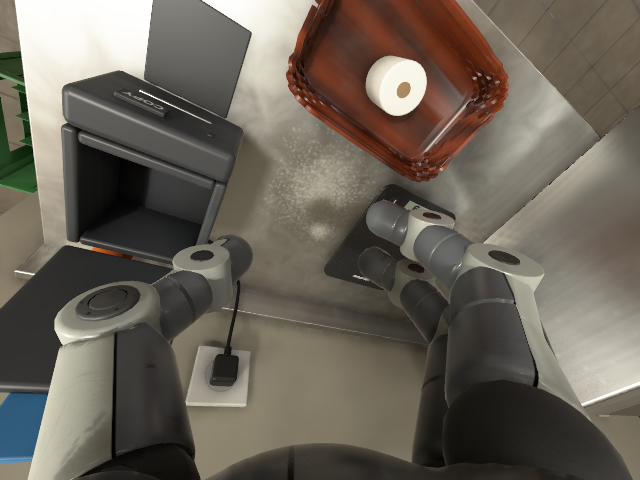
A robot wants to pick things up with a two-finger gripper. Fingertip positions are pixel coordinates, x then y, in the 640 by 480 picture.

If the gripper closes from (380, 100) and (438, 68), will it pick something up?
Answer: No

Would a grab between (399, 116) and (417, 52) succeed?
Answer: Yes

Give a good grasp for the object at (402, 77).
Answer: [[376, 117], [410, 46]]

